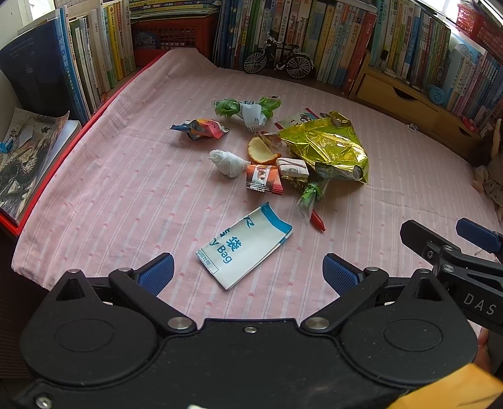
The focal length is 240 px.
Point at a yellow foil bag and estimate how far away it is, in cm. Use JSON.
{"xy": [327, 148], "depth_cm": 32.8}
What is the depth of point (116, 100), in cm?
35.8
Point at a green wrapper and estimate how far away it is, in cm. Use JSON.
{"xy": [310, 195], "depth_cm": 30.1}
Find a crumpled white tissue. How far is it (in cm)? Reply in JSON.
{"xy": [228, 163], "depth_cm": 32.3}
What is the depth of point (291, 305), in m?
0.26
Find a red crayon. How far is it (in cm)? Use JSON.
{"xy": [317, 220], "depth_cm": 31.3}
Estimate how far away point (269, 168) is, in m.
0.31
